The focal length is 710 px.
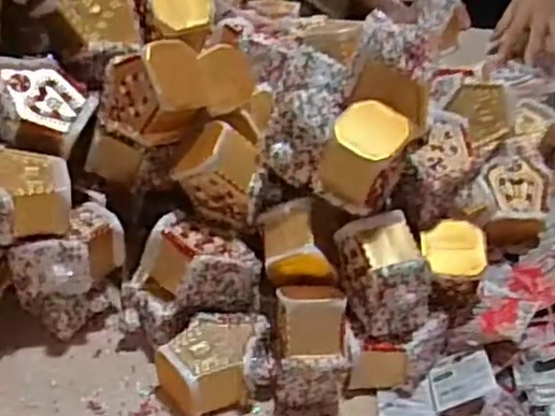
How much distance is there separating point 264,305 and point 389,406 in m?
0.120

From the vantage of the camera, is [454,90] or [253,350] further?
[454,90]

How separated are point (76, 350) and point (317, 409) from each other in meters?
0.192

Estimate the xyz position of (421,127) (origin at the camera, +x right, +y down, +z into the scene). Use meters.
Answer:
(0.103, -0.056, 0.525)

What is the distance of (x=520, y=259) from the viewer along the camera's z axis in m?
0.594

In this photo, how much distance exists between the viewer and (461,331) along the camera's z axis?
53.6 cm

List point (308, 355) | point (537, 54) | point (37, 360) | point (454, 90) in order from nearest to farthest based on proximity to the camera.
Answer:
point (308, 355), point (37, 360), point (454, 90), point (537, 54)

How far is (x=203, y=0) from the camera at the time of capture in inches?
21.22

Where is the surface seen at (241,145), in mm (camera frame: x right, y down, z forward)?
(-27, -44, 526)

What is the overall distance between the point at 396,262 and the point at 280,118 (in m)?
0.129

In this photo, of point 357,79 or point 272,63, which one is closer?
point 357,79

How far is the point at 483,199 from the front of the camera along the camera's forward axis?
22.89 inches

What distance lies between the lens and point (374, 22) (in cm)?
52.2

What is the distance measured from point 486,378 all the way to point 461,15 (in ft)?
2.424

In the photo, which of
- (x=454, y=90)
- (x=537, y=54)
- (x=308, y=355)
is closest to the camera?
(x=308, y=355)

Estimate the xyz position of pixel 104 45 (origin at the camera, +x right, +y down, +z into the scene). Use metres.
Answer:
(-0.128, -0.118, 0.540)

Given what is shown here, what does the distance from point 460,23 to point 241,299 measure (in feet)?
2.447

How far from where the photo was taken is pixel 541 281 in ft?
1.827

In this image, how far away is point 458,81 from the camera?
586 mm

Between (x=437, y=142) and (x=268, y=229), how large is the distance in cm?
14.2

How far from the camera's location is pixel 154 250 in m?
0.519

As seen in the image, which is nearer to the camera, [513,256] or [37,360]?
[37,360]

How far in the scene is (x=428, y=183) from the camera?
1.688 ft
